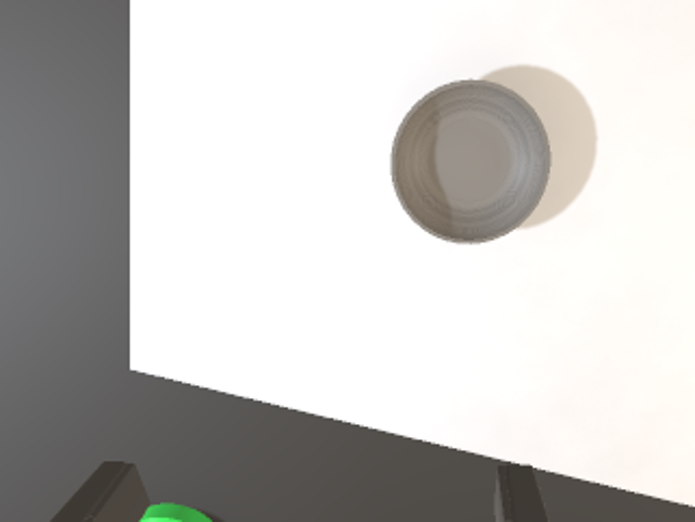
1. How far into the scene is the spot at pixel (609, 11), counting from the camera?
~313 mm
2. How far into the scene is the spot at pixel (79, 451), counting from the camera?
~546 mm
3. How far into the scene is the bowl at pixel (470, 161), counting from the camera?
~359 mm
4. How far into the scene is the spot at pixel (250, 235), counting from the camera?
~417 mm
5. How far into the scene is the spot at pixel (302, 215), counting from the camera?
~403 mm
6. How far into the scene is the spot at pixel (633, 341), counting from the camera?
~389 mm
